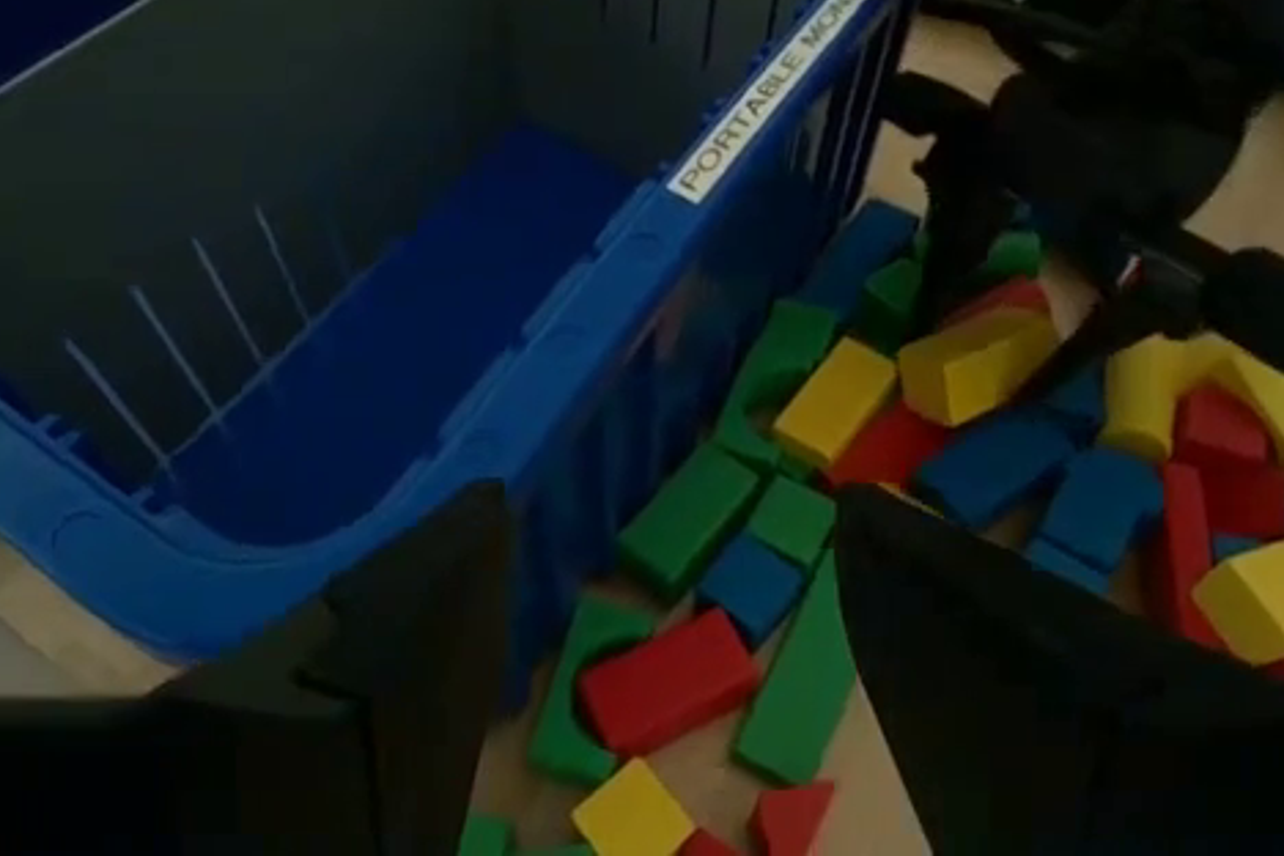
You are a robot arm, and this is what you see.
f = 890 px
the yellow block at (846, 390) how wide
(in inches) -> Approx. 1.2 inches.
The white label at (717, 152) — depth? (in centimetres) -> Approx. 22.7 centimetres.
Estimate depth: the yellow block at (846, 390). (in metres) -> Approx. 0.387 metres.
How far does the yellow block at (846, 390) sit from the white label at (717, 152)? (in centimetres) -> Approx. 19.0 centimetres.
